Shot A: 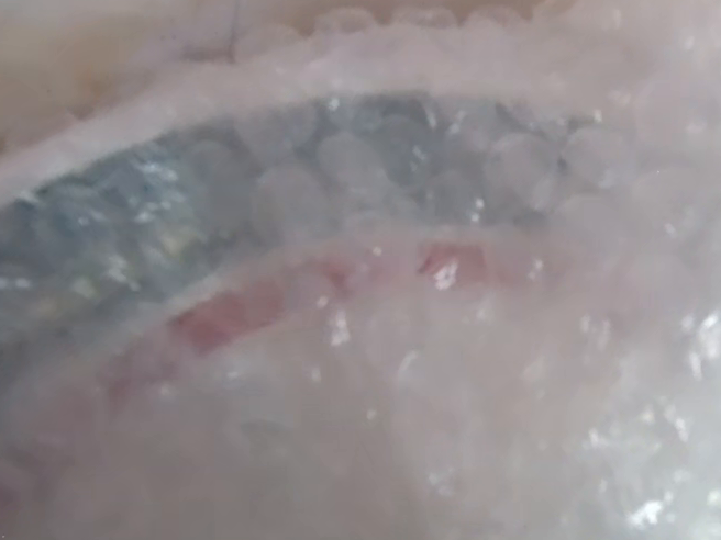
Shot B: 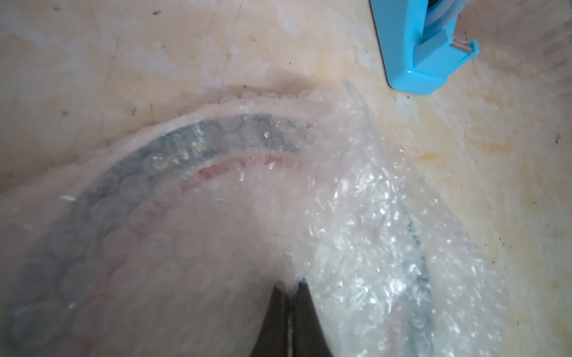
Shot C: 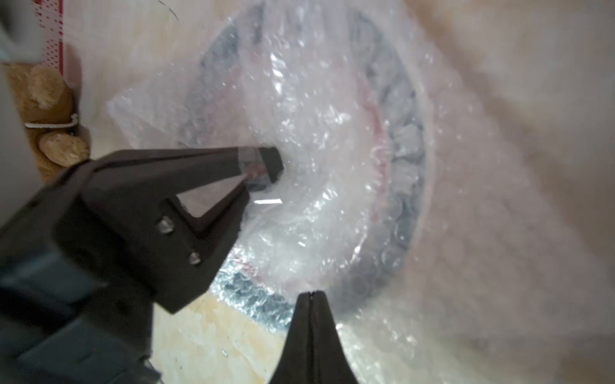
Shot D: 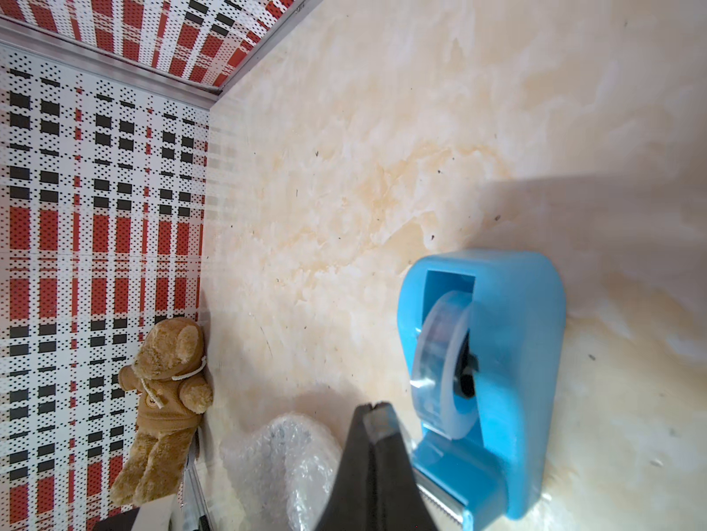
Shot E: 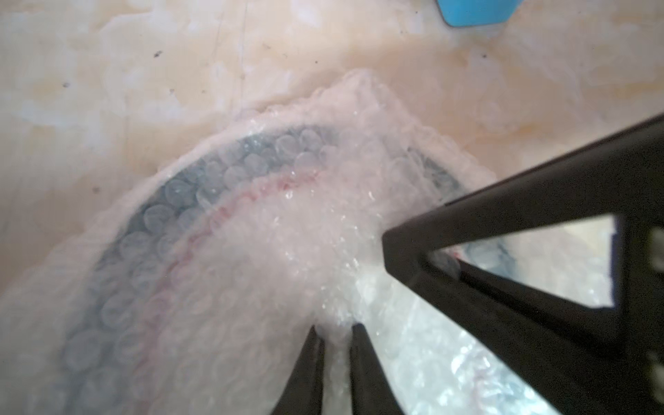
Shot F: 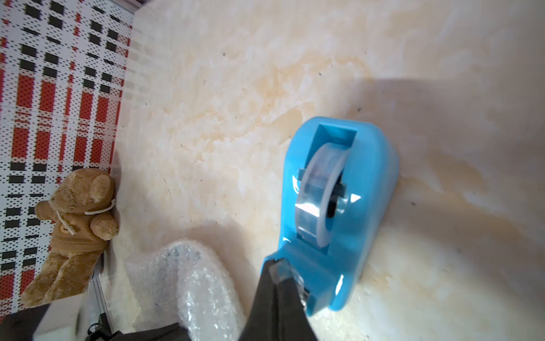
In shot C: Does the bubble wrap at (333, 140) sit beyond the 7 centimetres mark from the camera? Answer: yes
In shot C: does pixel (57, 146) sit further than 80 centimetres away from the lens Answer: no
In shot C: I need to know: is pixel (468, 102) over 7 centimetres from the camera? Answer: yes
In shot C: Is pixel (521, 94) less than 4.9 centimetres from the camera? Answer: no
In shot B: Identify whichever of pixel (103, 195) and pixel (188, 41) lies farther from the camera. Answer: pixel (188, 41)
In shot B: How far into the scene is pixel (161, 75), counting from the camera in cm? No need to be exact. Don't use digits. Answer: ten centimetres
